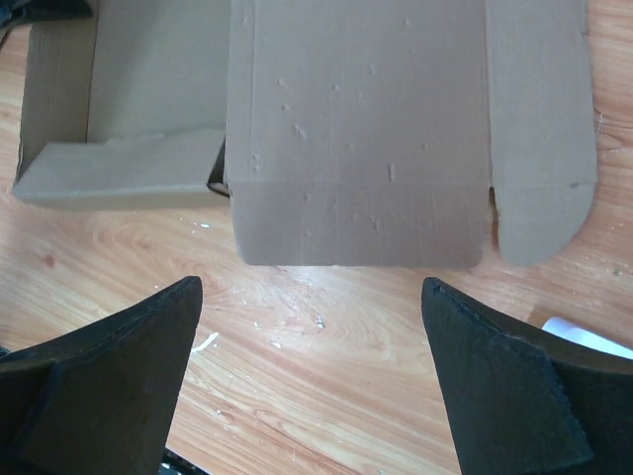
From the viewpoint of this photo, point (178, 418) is 35.6 cm away.
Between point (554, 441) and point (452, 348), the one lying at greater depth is point (452, 348).
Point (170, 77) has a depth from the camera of 36.8 cm.
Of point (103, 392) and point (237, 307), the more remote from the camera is point (237, 307).
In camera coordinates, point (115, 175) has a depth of 31.5 cm.
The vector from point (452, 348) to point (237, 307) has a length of 24.8 cm.
